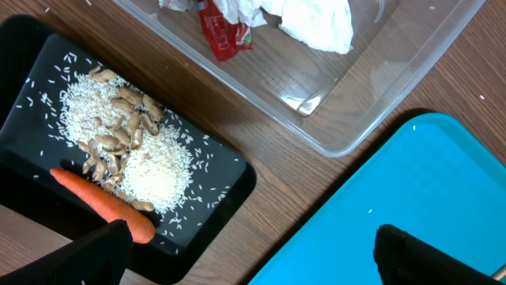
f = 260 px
To face the black tray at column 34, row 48 head-on, the arm should shift in its camera frame up.
To be in line with the black tray, the fingertips should slide 22.0 centimetres to the left.
For alignment with the carrot, the direction of travel is left.
The distance between the camera and the carrot comes out to 29.3 centimetres.
The approach depth from the fingertips to the black tray is about 19.9 centimetres.
